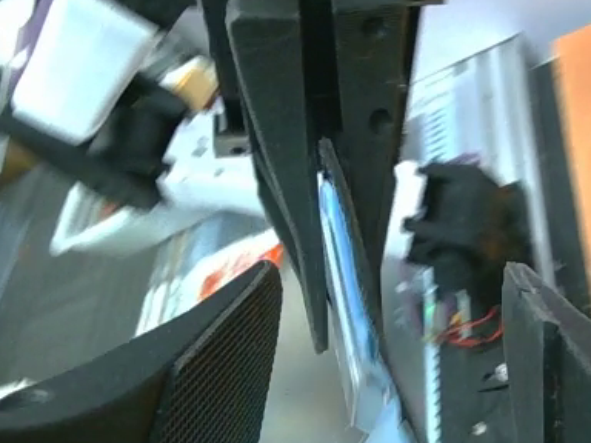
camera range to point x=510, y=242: 21.6 in
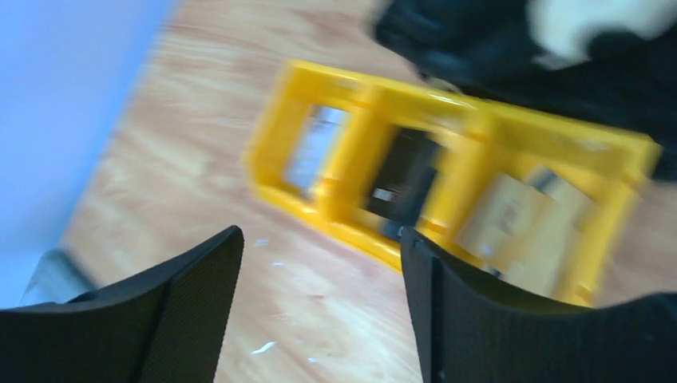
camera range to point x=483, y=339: 2.5 in
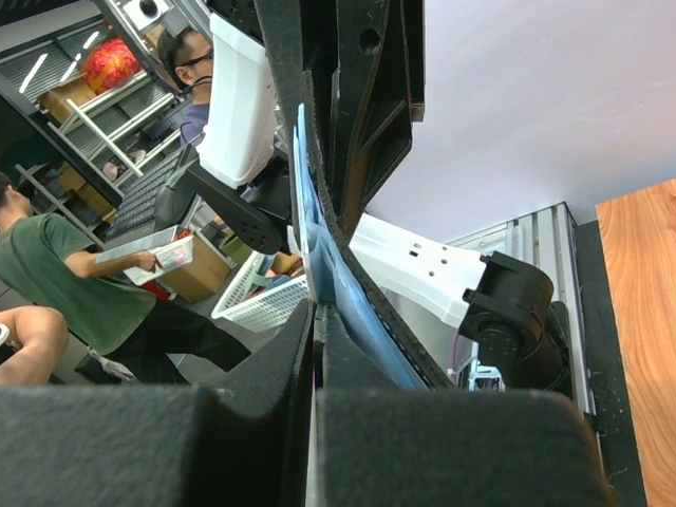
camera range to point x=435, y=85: 24.9 in
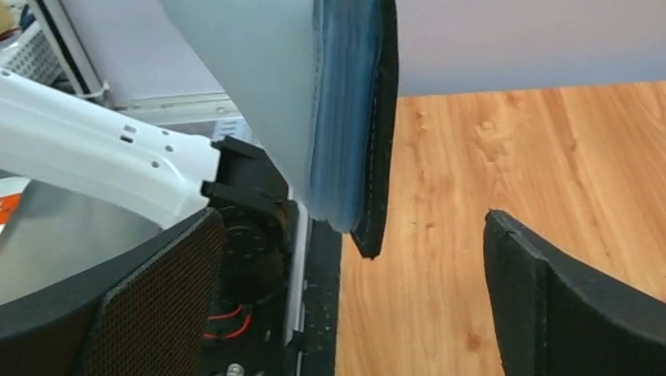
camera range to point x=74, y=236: 23.9 in
